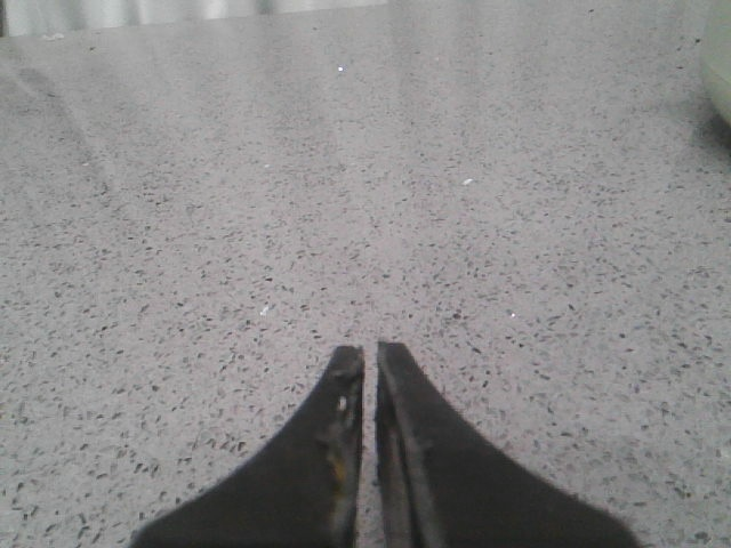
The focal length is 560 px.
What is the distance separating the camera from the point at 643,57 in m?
0.393

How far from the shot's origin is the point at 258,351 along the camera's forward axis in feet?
0.637

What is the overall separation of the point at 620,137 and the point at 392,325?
180 mm

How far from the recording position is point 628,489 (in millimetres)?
142

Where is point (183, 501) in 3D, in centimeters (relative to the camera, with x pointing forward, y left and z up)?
(15.2, 4.9, -6.7)

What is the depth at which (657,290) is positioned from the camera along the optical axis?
0.651 feet

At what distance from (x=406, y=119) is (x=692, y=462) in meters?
0.251

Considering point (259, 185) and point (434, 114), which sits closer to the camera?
point (259, 185)

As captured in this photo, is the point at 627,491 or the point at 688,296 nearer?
the point at 627,491

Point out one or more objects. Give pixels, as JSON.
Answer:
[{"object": "pot", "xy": [720, 69]}]

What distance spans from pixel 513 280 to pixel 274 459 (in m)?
0.157

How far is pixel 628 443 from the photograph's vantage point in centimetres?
15.2

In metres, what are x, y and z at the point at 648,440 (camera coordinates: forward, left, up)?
(0.152, -0.076, -0.051)

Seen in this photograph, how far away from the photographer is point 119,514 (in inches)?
5.93

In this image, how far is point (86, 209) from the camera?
11.47 inches

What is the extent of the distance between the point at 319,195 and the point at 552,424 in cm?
16.1

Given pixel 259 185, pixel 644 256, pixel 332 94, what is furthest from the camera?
pixel 332 94

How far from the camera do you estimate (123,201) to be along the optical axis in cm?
29.4
